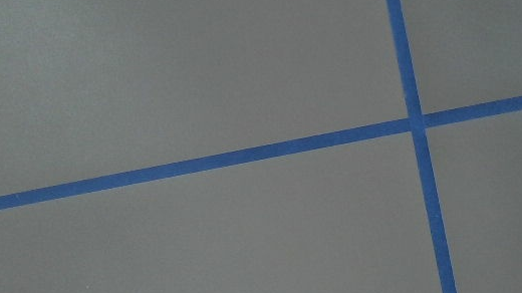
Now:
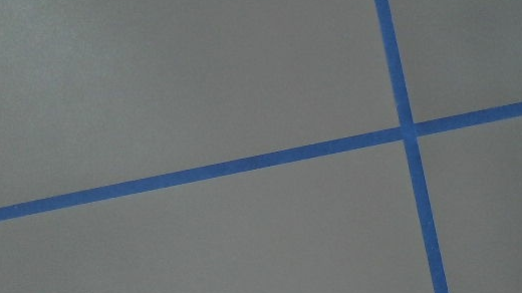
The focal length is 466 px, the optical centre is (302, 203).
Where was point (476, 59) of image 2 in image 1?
[486, 50]
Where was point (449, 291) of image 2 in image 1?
[455, 285]
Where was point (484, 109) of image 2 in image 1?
[493, 101]
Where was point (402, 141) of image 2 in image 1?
[409, 133]
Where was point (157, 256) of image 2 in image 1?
[159, 247]
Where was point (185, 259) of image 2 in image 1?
[188, 250]
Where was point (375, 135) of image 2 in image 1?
[383, 127]
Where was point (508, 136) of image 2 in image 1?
[518, 129]
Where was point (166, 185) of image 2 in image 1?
[169, 175]
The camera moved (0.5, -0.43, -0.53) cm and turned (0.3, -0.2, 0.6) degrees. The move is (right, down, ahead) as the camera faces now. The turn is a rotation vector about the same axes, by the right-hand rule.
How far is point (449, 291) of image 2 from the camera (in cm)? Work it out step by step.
Same point in image 1: (455, 285)
Lens distortion: small
With the camera's turn undone = (455, 285) rotated by (-0.3, 0.2, -0.6) degrees = (458, 286)
Shift in x = 458 - 449 = 9 px, too small to triangulate
Estimated depth: about 34.1 cm
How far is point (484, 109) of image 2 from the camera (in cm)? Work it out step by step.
Same point in image 1: (493, 101)
Lens distortion: small
With the camera's turn undone = (493, 101) rotated by (-0.3, 0.2, -0.6) degrees = (494, 101)
Shift in x = 494 - 484 = 10 px
Pixels from centre = 494 - 302 = 192 px
Depth = (focal length * move right - pixels from centre * move ahead) / shift = (466 * 0.5 - 192 * (-0.53)) / 10 = (233 - (-101.76)) / 10 = 334.76 / 10 = 33.5 cm
